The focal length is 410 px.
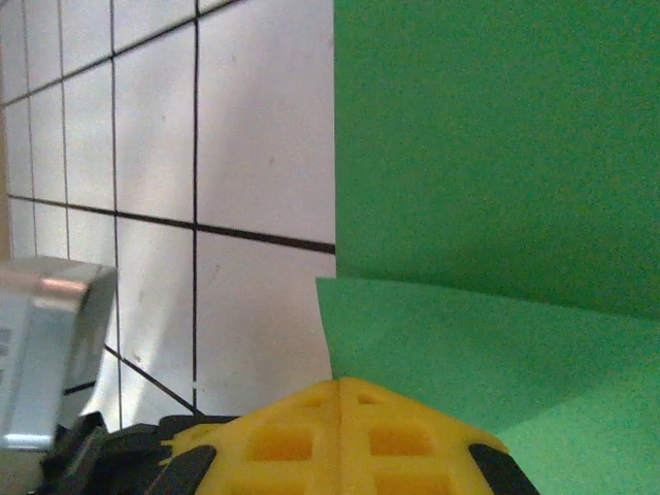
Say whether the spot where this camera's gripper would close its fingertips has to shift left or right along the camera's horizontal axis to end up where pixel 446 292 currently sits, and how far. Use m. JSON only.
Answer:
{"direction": "right", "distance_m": 0.031}

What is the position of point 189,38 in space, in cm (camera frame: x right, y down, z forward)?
(-6.9, -10.5, 19.9)

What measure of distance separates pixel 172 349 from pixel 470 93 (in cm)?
20.3

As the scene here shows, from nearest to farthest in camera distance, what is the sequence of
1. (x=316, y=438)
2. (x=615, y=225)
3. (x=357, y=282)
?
(x=316, y=438), (x=615, y=225), (x=357, y=282)

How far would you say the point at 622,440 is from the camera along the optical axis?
93 mm

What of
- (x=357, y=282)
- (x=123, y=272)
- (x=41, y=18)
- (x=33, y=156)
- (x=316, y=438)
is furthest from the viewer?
(x=33, y=156)

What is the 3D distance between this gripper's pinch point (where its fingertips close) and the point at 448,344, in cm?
4.0

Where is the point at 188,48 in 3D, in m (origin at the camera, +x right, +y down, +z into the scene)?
(-0.070, -0.100, 0.200)

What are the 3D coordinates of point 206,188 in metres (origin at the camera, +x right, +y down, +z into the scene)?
(-0.060, -0.031, 0.198)

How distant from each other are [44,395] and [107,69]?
0.790 feet

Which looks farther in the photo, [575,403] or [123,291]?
[123,291]

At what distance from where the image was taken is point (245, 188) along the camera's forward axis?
0.178 metres

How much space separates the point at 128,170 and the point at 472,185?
8.73 inches

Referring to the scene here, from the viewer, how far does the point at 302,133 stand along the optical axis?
0.153m

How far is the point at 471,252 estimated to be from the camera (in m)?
0.113

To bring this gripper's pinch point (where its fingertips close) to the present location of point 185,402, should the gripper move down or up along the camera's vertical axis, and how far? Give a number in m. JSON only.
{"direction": "down", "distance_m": 0.050}

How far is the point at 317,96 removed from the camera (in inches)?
5.78

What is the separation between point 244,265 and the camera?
18.2cm

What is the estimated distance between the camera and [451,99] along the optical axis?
0.374 ft

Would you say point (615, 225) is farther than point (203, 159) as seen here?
No

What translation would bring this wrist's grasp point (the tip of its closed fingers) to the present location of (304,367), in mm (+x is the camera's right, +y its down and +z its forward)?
(-12, 11, 68)

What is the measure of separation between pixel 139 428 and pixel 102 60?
24.6cm

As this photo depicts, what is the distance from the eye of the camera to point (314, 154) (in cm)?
15.0

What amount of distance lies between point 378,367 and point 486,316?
0.041 meters

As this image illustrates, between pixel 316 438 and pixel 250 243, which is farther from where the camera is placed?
pixel 250 243

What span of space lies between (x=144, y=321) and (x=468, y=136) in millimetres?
222

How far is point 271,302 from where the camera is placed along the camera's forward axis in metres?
0.172
